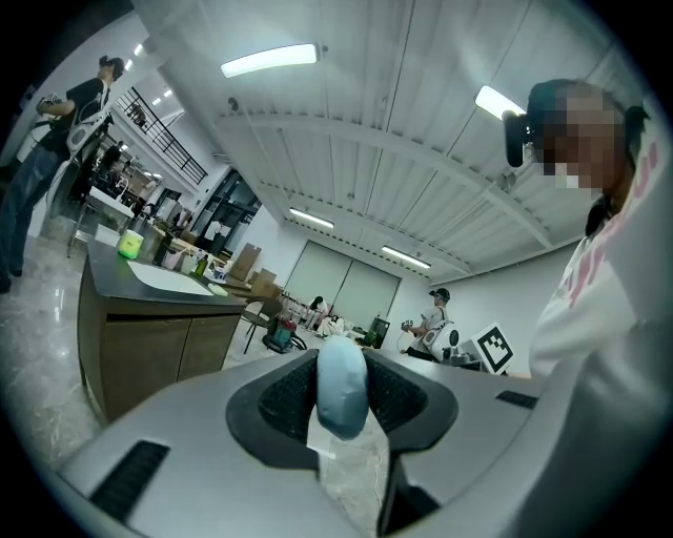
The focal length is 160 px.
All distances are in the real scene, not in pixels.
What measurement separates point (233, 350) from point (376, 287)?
12.658 ft

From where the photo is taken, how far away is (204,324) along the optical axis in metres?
0.60

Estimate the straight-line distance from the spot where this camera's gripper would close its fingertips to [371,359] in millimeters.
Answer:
24

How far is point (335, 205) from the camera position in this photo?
335.3cm

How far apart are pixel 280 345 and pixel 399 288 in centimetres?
360.4

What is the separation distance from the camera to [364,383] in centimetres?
8.4

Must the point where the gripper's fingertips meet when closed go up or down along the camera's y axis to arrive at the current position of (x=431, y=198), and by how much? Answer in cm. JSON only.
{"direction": "up", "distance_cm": 110.0}

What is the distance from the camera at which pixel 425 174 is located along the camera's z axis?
171.6 cm

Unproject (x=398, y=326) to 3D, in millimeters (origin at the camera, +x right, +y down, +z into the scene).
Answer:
(1758, 1678, 4368)

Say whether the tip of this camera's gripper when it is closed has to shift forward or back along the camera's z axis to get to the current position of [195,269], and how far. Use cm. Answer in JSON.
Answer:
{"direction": "forward", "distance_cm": 77.3}

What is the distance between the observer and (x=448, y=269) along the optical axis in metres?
3.72

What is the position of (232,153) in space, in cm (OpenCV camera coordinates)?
(-211.6, -232.9, 240.4)

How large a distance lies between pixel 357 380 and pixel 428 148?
213.0cm

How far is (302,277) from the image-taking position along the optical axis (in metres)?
4.67

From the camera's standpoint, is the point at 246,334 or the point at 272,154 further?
the point at 272,154

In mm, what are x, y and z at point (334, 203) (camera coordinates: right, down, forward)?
(-77, -1446, 3285)

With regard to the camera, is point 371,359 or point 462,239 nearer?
point 371,359

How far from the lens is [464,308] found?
299.2 cm

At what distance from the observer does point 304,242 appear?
15.442 feet

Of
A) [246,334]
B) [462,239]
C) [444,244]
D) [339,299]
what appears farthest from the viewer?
[339,299]

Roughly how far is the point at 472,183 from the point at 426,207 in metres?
0.94

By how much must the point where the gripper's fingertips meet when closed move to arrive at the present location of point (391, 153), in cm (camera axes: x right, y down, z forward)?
(65.7, -150.5, 155.6)

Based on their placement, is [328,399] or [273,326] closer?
[328,399]

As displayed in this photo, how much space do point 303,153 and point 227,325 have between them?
8.775ft

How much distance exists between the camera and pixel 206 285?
79.1 cm

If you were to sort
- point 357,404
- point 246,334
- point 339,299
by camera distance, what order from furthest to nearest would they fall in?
1. point 339,299
2. point 246,334
3. point 357,404

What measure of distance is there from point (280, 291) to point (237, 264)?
1882mm
